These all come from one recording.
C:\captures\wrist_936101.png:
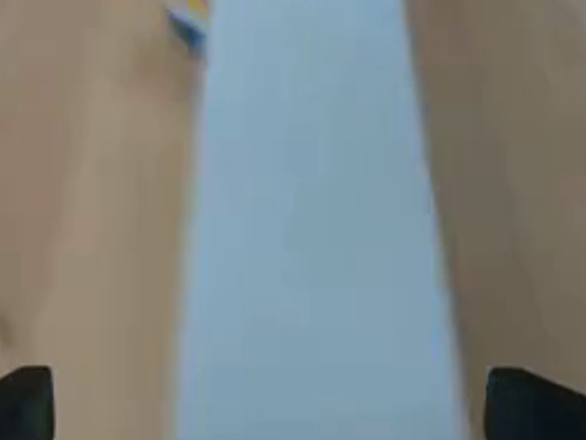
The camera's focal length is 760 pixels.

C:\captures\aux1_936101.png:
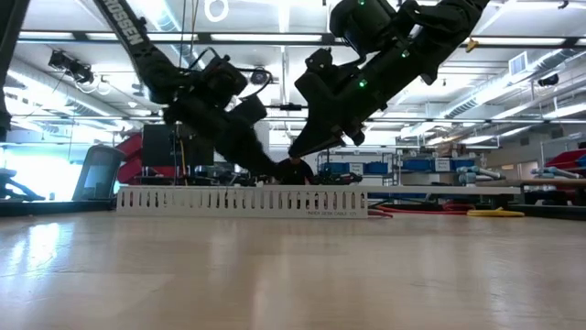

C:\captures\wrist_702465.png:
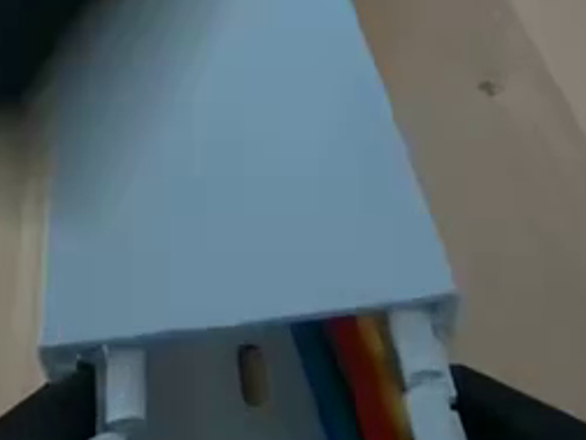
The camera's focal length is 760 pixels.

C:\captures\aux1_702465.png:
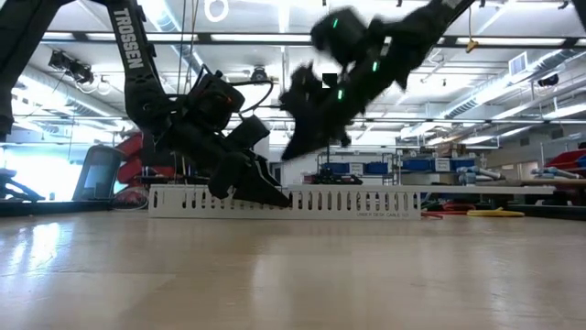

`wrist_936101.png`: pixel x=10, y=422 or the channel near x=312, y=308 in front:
pixel x=10, y=422
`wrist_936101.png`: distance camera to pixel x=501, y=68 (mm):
263
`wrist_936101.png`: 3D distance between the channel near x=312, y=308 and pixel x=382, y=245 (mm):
21
